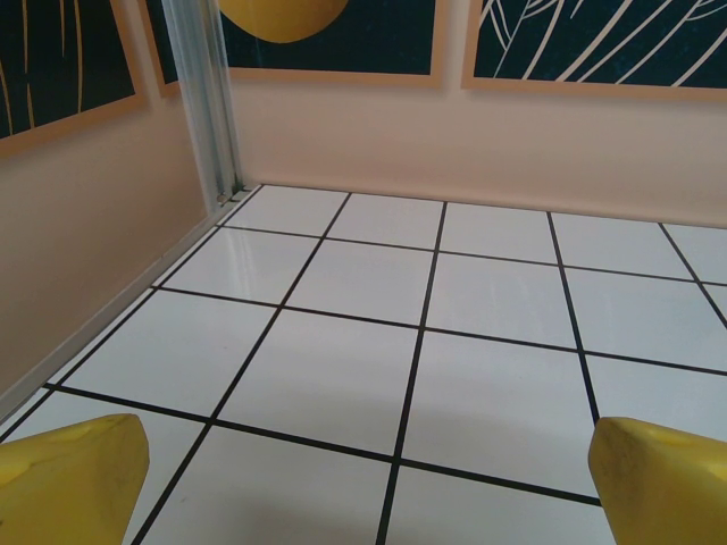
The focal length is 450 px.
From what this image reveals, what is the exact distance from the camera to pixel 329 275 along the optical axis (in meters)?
0.351

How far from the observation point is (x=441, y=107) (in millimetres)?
456

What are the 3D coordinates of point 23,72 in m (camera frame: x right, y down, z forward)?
(-0.229, -0.138, 0.302)

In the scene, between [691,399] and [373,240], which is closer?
[691,399]

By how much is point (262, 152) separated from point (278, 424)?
0.377 metres

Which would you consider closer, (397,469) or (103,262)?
(397,469)

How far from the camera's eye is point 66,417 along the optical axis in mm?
240

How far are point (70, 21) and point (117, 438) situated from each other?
373 mm

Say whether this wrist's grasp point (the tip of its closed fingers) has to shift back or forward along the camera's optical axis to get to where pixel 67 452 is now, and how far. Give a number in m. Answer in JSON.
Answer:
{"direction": "back", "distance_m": 0.019}

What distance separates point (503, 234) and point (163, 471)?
0.320 meters

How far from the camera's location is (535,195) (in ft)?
1.584

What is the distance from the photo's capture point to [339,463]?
21.7 cm

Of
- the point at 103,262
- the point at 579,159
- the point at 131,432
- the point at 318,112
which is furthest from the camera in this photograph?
the point at 318,112

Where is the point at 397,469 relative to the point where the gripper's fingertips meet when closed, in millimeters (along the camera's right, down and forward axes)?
(16, 59, 120)

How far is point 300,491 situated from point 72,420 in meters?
0.133

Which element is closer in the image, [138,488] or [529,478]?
[138,488]

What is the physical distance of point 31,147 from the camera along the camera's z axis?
0.311 m

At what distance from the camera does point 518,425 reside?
0.235 meters

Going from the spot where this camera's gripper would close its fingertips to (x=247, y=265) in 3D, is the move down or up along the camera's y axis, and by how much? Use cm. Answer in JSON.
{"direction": "up", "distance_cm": 4.2}

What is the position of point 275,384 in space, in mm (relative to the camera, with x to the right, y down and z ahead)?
(-50, 63, 260)

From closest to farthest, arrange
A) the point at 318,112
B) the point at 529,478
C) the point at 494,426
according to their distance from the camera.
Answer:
1. the point at 529,478
2. the point at 494,426
3. the point at 318,112

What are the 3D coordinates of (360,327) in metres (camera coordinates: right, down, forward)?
(0.000, 0.035, 0.300)

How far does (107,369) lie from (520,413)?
0.241 m

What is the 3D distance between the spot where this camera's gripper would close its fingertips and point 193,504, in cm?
14.9

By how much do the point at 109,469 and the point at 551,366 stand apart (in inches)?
9.75

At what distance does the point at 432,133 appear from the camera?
1.551 feet

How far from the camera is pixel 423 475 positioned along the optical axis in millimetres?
212
